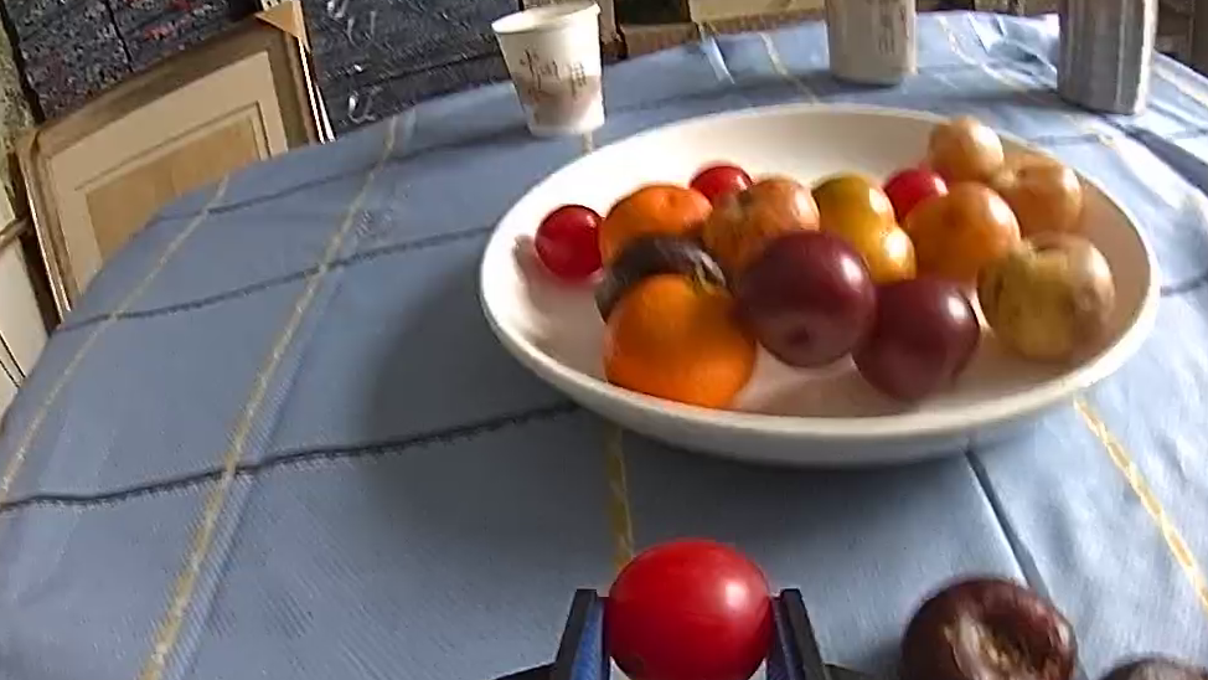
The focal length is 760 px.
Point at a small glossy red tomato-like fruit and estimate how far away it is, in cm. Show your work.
Position in the image: (687, 621)
Edge pixels: (602, 622), (773, 622)
Size in pixels = 773 - 602 = 171 px
True size ~ 2.6 cm
Distance from the camera = focal length * true size / size in pixels = 760 * 2.6 / 171 = 11.6 cm
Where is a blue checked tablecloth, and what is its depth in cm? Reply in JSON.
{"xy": [263, 452], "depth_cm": 26.9}
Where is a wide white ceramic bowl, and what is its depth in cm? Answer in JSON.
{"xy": [821, 432], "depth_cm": 18.4}
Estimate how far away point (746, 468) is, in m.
0.232
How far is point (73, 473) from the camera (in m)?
0.271
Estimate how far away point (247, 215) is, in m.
0.479
